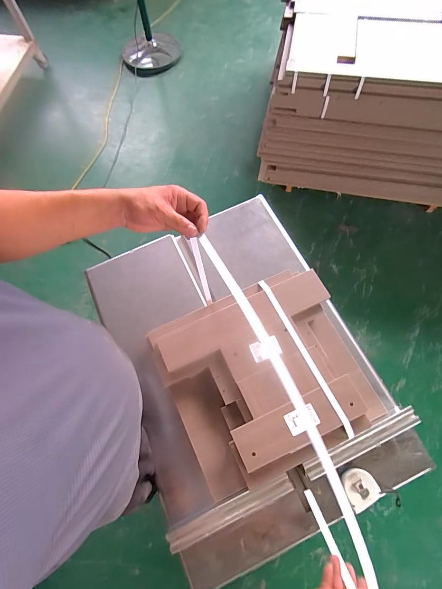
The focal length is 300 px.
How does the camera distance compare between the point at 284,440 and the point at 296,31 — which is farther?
the point at 296,31

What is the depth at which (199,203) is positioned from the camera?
1.530 feet

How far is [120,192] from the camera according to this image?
1.472 feet

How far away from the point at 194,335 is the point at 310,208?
1.543m

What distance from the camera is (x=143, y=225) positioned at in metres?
0.474

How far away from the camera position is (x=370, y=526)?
4.521 feet

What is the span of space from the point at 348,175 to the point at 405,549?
76.61 inches

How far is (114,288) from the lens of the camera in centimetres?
81.7

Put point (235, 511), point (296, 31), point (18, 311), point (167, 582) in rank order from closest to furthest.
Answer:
1. point (18, 311)
2. point (235, 511)
3. point (167, 582)
4. point (296, 31)

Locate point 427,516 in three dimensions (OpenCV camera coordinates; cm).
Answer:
(99.0, 106.7, 144.3)

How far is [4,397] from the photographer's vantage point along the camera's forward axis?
22.7 centimetres

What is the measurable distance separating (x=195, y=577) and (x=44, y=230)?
2.338 feet

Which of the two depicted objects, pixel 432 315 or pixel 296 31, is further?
pixel 432 315

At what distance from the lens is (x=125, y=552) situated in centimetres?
141.5

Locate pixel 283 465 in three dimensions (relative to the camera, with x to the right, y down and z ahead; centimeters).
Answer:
(12.4, 34.2, 59.8)

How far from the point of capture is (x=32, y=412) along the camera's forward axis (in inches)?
9.59

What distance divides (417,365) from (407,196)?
1.014 metres

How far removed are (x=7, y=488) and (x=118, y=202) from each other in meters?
0.358

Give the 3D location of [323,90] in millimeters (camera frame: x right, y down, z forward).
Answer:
(430, -859, 1331)

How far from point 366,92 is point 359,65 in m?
0.466

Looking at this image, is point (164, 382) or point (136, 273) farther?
point (136, 273)

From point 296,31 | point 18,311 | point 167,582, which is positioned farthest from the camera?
point 296,31

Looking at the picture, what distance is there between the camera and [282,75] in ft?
4.567
